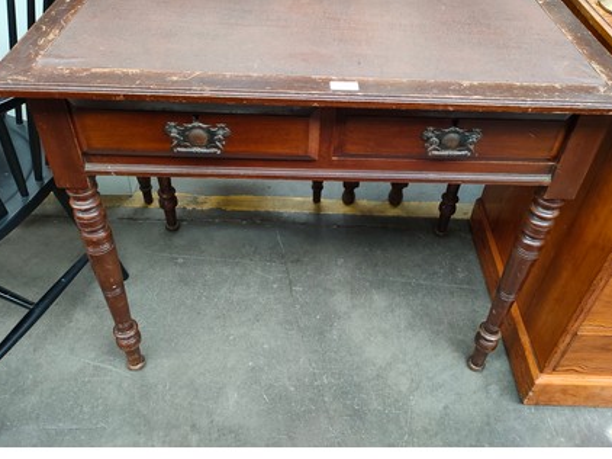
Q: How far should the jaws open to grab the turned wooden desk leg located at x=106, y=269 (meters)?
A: 0.05 metres.
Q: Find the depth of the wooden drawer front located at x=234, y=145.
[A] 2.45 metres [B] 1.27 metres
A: B
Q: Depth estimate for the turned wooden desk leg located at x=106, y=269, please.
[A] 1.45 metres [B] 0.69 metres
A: A
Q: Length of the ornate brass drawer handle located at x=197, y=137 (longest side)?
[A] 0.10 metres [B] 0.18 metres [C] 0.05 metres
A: A
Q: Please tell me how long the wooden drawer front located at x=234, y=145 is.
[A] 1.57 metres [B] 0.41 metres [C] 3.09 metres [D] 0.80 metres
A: B
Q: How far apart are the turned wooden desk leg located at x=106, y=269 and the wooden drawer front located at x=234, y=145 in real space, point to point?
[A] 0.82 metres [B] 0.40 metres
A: B
